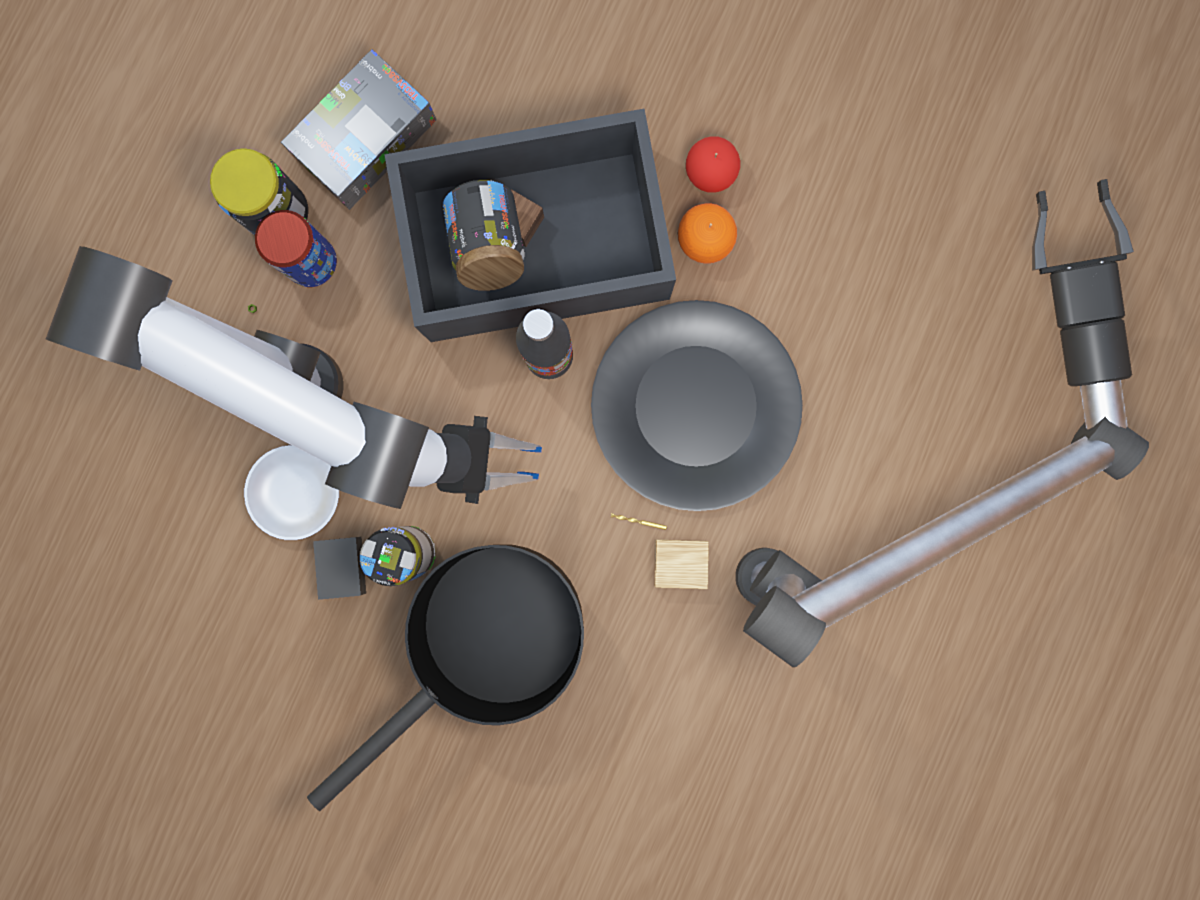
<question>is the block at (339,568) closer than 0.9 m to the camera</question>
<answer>No</answer>
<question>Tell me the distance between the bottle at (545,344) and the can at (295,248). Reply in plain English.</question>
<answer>Close to 0.32 m.</answer>
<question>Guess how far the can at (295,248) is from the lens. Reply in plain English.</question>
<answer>It's 1.26 m away.</answer>
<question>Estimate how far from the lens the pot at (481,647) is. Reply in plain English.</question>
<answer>Roughly 1.35 m from the viewpoint.</answer>
